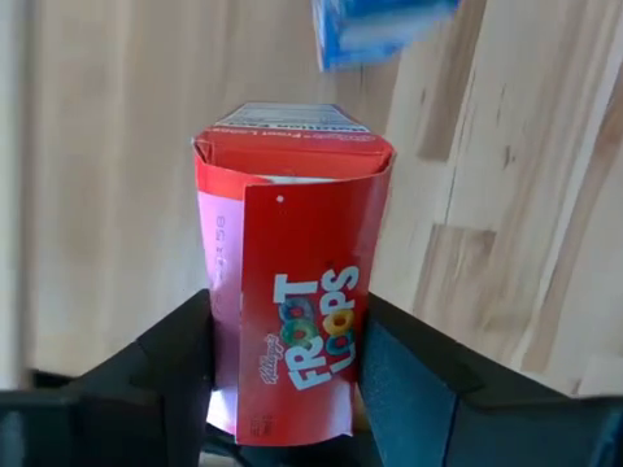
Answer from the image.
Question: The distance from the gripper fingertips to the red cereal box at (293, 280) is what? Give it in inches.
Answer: 1.1

